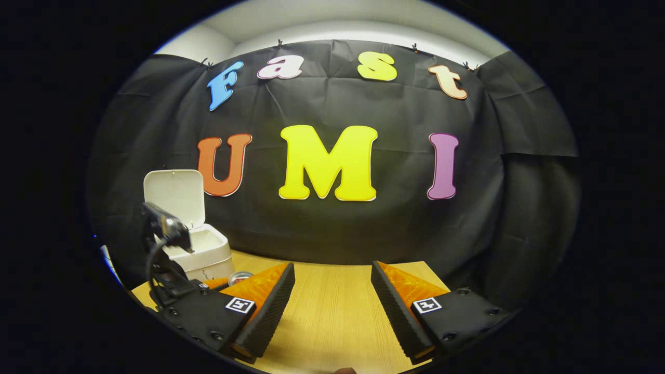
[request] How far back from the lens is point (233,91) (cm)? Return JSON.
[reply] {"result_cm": 62}
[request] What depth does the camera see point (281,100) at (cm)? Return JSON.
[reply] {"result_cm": 61}
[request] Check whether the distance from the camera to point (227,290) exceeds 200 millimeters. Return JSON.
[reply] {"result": false}
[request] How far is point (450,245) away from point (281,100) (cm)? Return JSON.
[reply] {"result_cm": 116}
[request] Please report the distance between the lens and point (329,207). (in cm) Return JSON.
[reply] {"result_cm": 64}
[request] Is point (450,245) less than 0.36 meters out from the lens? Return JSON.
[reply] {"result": false}
